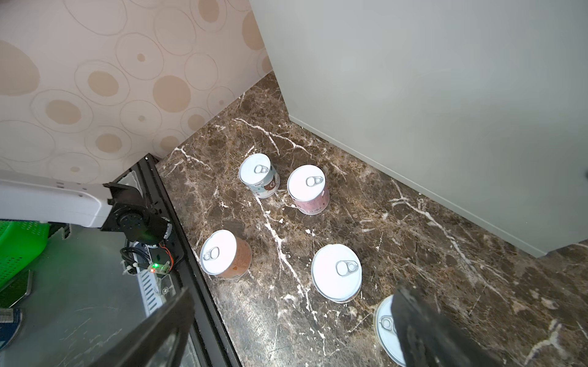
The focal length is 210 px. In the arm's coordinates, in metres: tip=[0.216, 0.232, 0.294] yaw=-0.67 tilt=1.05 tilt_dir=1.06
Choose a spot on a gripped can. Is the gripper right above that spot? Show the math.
Gripped can: pixel (258, 175)
Where the gripper would land: (339, 312)
Error right in the picture ≈ -0.135 m
Error up in the picture ≈ 0.235 m
Picture right, in the arm's axes = (cos(yaw), sin(yaw)) = (cos(-0.67), sin(-0.67)) = (0.784, -0.621)
Picture up, in the arm's axes = (-sin(yaw), cos(yaw)) = (0.621, 0.784)
Move = error right · picture right + error up · picture up = -0.135 · (0.784, -0.621) + 0.235 · (0.621, 0.784) = (0.040, 0.268) m
New position = tip + move = (0.216, 0.232) + (0.040, 0.268) = (0.256, 0.500) m
Distance to move = √(0.040² + 0.268²) = 0.271 m
Lined up (within 0.02 m)? 0.271 ≥ 0.02, so no
